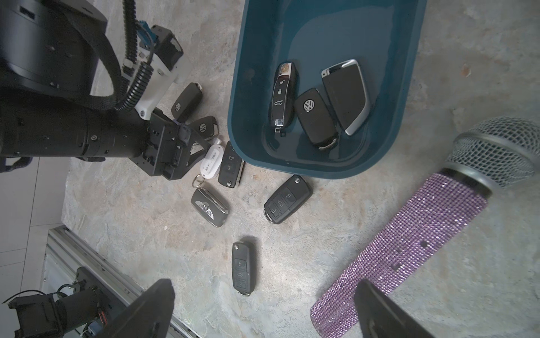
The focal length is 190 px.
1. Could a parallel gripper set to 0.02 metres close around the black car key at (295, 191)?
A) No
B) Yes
A
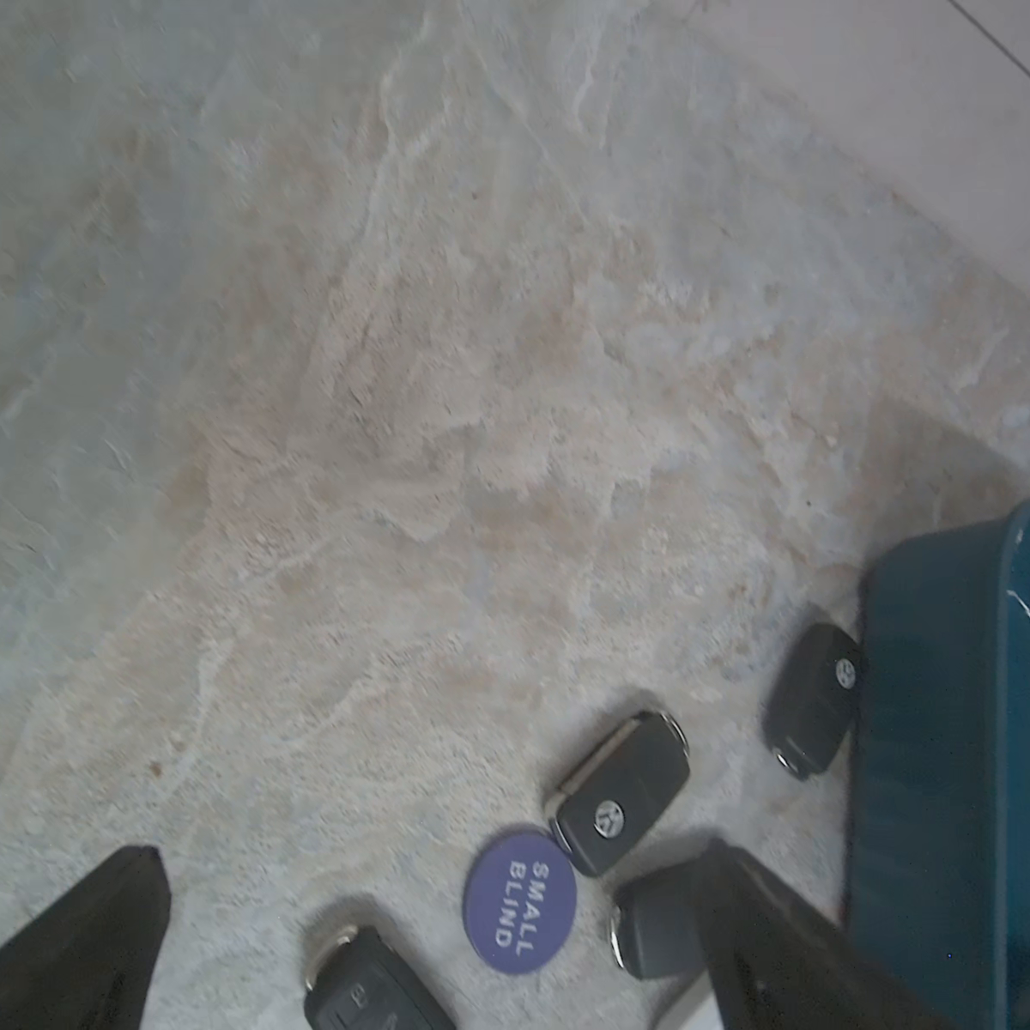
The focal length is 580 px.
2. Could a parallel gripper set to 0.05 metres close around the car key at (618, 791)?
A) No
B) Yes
B
